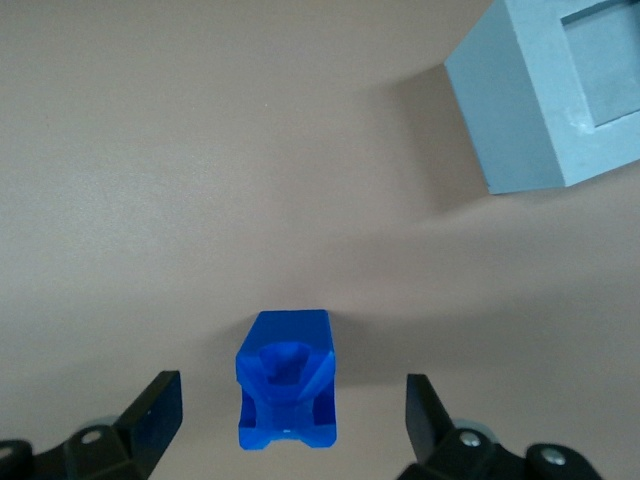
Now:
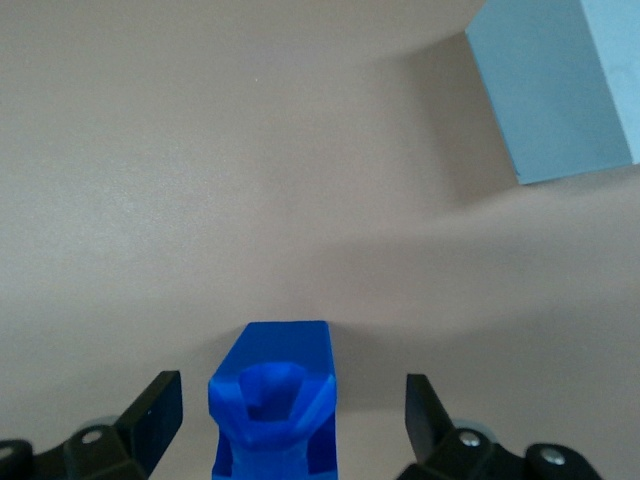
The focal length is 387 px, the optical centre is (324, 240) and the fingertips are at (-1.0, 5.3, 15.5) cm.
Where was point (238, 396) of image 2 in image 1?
[260, 366]
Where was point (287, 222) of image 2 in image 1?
[292, 226]
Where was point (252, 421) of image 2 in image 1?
[271, 385]
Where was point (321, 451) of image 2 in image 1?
[324, 408]
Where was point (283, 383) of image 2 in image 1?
[293, 357]
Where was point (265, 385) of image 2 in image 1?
[278, 360]
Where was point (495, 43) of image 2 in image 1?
[467, 77]
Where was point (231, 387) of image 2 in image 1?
[254, 360]
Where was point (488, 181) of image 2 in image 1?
[464, 191]
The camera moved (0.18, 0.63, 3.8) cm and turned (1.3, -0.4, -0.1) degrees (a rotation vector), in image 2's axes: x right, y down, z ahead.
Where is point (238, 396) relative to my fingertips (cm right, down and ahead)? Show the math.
Same point in image 1: (260, 366)
Lens distortion: small
Corrected for the turn = (260, 366) rotated by (-1.3, 0.4, 0.1) degrees = (262, 376)
Disparity in x = 262 - 238 = 24 px
Pixels from centre = 262 - 324 = -62 px
Depth = (focal length * move right - pixels from centre * move ahead) / disparity = (387 * 0.18 - (-62) * 3.8) / 24 = (69.66 - (-235.6)) / 24 = 305.26 / 24 = 12.7 cm
Right of the camera = (x - centre x) * depth / focal length = (238 - 324) * 12.7 / 387 = -2.8 cm
Down from the camera = (y - centre y) * depth / focal length = (396 - 240) * 12.7 / 387 = 5.1 cm
Offset = (right, down, depth) - fingertips = (-2.8, 5.1, 12.7) - (-1.0, 5.3, 15.5) = (-1.8, -0.2, -2.8) cm
Between the fingers? maybe
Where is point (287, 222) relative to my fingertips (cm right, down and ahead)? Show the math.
Same point in image 1: (292, 226)
Lens distortion: small
Corrected for the turn = (292, 226) rotated by (-1.3, 0.4, 0.1) degrees = (295, 235)
Disparity in y = 235 - 222 = 13 px
Pixels from centre = 235 - 240 = -5 px
Depth = (focal length * move down - pixels from centre * move ahead) / disparity = (387 * 0.63 - (-5) * 3.8) / 13 = (243.81 - (-19)) / 13 = 262.81 / 13 = 20.2 cm
Right of the camera = (x - centre x) * depth / focal length = (287 - 324) * 20.2 / 387 = -1.9 cm
Down from the camera = (y - centre y) * depth / focal length = (222 - 240) * 20.2 / 387 = -0.9 cm
Offset = (right, down, depth) - fingertips = (-1.9, -0.9, 20.2) - (-1.0, 5.3, 15.5) = (-0.9, -6.2, 4.7) cm
Between the fingers? no
